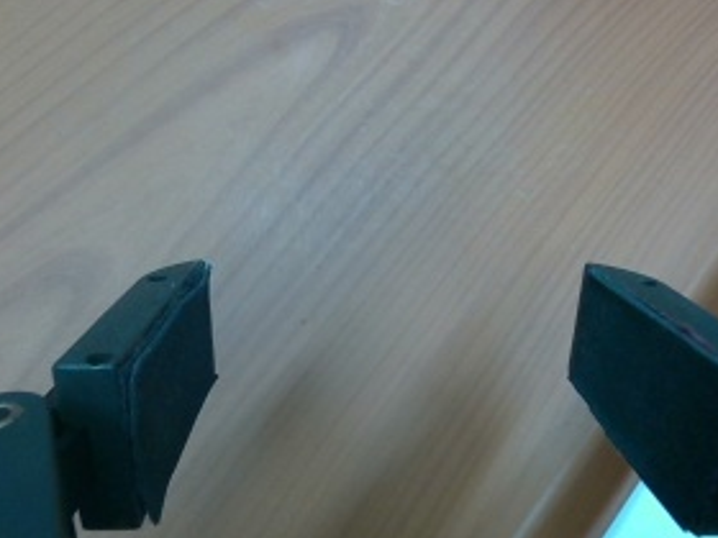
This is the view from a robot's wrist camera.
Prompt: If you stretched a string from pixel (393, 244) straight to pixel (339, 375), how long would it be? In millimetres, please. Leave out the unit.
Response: 35

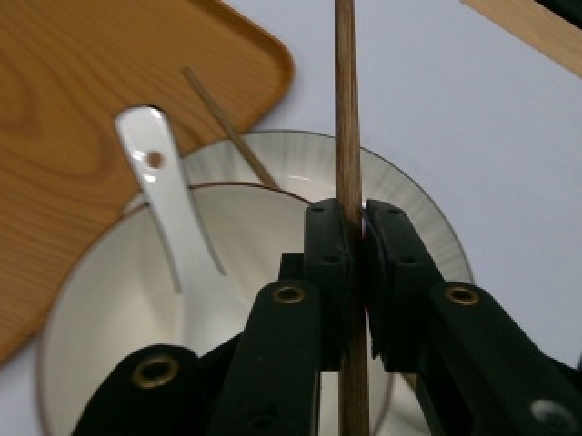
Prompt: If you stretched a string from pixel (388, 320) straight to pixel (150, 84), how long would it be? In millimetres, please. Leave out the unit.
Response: 233

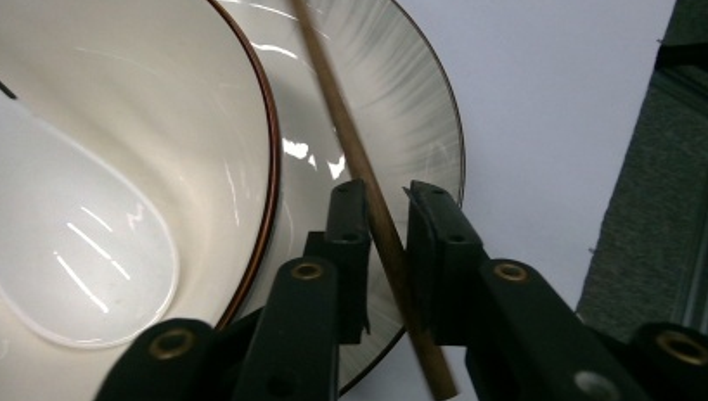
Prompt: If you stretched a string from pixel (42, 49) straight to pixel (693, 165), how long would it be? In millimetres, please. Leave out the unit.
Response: 1278

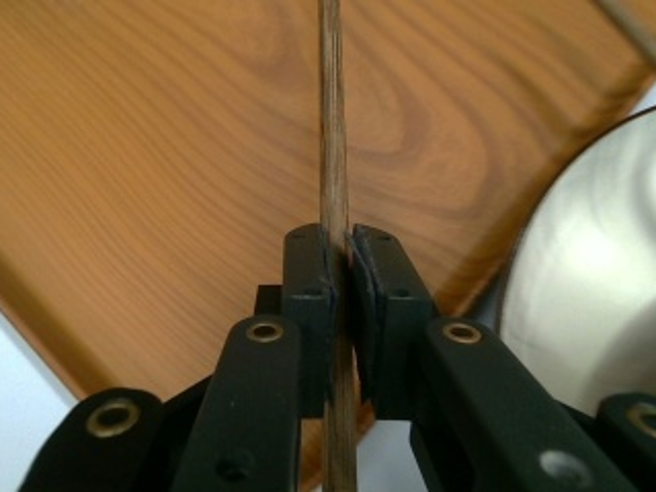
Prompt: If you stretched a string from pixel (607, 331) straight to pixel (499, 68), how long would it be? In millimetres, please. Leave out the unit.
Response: 98

